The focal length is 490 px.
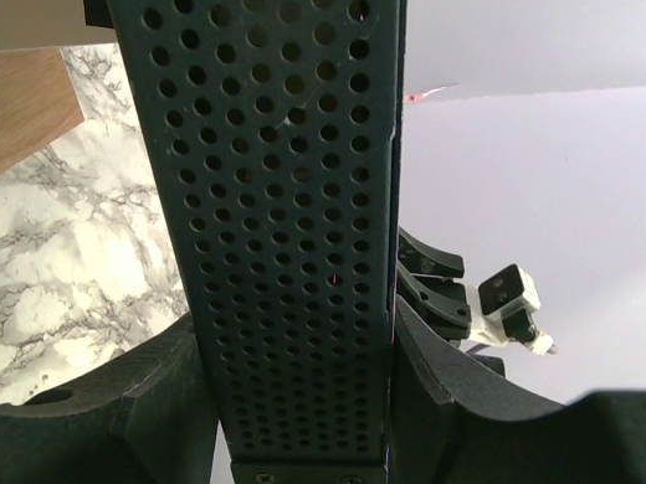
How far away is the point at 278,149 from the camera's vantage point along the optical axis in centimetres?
8.9

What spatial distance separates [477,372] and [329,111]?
0.05 m

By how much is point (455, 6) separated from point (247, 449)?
0.69 meters

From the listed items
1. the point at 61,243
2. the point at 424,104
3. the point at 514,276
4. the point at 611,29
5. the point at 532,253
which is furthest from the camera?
the point at 424,104

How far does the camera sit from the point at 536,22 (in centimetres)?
69.0

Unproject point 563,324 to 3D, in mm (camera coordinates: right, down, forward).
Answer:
(383, 132, 770)

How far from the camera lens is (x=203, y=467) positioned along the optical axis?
0.358 feet

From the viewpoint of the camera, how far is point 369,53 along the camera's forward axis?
79 mm

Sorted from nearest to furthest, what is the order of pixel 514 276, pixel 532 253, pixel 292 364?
pixel 292 364 < pixel 514 276 < pixel 532 253

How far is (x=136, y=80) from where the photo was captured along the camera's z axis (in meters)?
0.09

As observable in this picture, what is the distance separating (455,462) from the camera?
0.06 m

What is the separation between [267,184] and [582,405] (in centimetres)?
6.9

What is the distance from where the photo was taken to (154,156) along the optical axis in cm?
9.2

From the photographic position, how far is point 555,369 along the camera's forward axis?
758 mm

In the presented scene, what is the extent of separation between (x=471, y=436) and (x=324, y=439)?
8.3 centimetres

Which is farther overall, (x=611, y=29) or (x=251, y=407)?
(x=611, y=29)

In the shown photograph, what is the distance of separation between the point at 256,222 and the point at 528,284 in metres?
0.35

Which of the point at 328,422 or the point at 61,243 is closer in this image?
the point at 328,422

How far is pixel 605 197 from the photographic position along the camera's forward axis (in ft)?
2.62

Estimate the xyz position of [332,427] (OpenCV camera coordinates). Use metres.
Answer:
(0.002, 0.048, 0.126)

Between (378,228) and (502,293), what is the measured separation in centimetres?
33.4

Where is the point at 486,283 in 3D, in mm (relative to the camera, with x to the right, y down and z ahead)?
(141, 36, 419)

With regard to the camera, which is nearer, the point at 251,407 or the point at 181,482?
the point at 181,482
